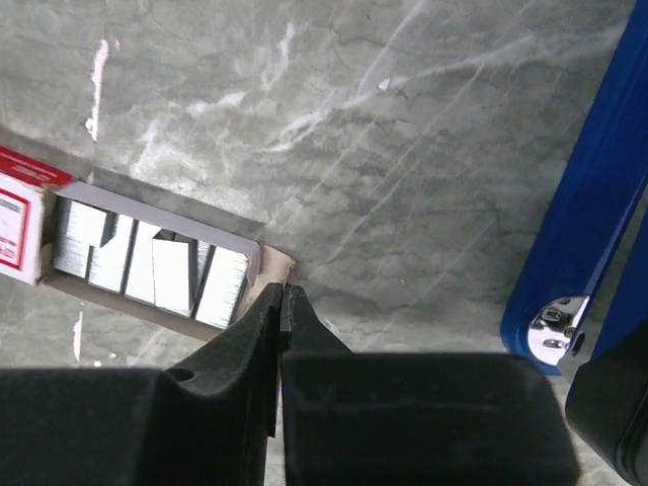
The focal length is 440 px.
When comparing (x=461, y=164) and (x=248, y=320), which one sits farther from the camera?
(x=461, y=164)

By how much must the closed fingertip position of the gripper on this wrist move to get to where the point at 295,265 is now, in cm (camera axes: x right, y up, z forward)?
(0.3, 1.0, 0.6)

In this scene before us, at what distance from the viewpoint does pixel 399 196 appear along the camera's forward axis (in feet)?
0.472

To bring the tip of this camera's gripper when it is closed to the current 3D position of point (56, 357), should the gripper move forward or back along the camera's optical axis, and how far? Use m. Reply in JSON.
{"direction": "forward", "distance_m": 0.027}

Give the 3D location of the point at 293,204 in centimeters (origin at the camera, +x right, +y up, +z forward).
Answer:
(-1.0, 1.3, 14.6)

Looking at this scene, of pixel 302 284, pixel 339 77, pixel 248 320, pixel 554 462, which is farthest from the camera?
pixel 302 284

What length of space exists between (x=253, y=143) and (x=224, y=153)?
10mm

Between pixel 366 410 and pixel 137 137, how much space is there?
13.1 centimetres

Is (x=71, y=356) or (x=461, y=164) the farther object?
(x=71, y=356)

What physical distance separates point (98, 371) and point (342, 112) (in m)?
0.114

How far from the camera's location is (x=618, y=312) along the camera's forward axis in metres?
0.113

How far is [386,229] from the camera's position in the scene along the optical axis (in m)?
0.149

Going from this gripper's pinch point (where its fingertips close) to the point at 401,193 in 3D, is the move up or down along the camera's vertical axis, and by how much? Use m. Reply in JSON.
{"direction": "up", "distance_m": 0.034}

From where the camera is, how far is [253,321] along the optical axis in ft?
0.352

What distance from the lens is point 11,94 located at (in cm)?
13.3

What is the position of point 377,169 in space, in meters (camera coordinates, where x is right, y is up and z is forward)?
(0.017, 0.023, 0.140)

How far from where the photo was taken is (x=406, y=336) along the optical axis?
0.544 ft

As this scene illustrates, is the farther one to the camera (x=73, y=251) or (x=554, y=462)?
(x=73, y=251)

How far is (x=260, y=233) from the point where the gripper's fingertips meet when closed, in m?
0.023

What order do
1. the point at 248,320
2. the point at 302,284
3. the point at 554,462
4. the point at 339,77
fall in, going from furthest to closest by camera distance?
the point at 302,284
the point at 339,77
the point at 248,320
the point at 554,462

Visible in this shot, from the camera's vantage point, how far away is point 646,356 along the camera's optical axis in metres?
0.103

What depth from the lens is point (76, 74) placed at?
13.0 cm

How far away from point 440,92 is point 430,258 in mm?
54

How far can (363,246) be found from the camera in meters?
0.151

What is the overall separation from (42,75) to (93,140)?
0.024 metres

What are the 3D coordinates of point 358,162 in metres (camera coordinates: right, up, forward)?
(0.011, 0.025, 0.140)

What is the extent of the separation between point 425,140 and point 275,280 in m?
0.068
